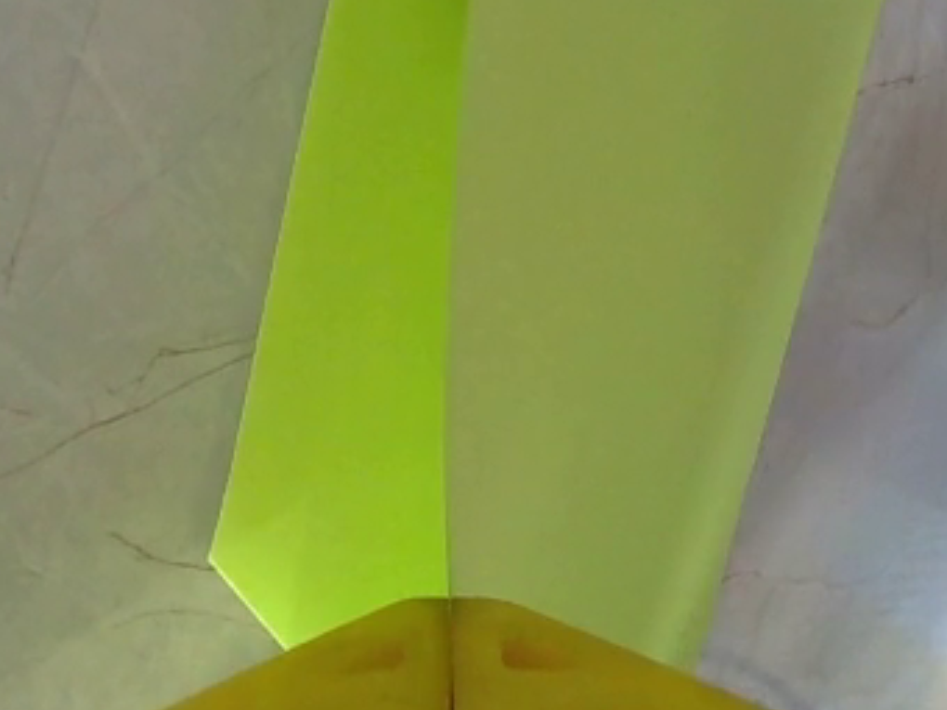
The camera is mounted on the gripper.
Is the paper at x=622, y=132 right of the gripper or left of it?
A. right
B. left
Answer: A.
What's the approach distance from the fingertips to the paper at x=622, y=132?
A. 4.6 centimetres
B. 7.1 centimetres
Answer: A.
